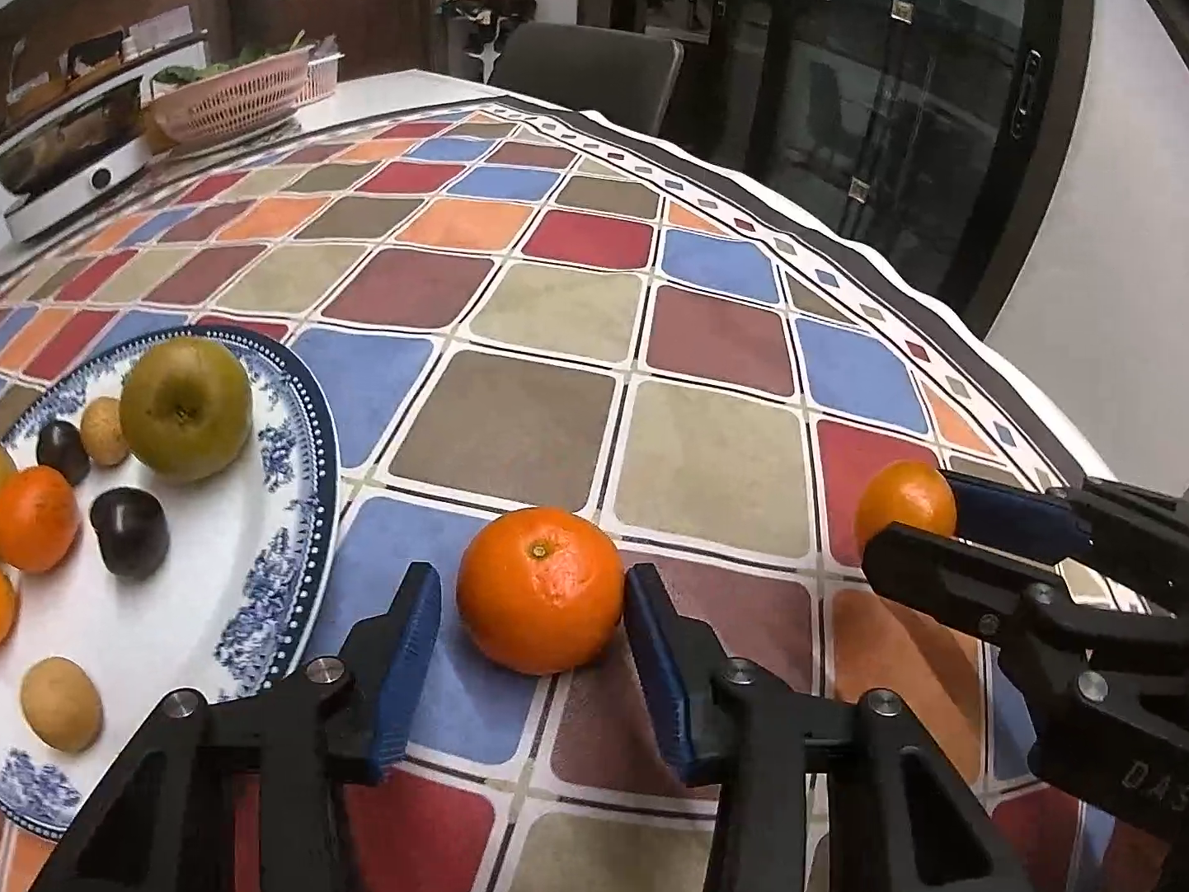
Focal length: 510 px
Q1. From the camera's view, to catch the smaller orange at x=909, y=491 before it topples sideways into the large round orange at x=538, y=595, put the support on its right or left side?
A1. left

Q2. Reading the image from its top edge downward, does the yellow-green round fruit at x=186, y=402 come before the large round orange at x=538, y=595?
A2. yes

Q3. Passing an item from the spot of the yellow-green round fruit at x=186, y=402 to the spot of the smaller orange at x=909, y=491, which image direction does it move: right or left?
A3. right

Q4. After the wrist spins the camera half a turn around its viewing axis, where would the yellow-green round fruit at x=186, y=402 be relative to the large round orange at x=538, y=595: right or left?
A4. right

